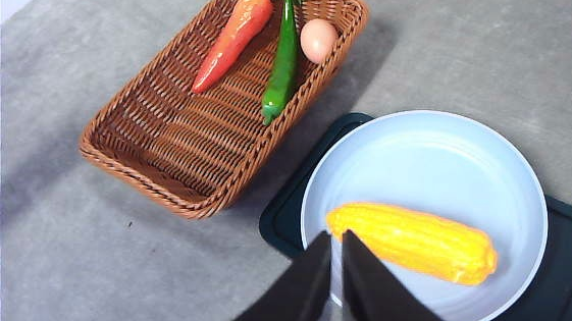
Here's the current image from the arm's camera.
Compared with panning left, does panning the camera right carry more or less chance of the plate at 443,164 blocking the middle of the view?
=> more
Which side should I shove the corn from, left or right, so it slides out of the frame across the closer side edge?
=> left
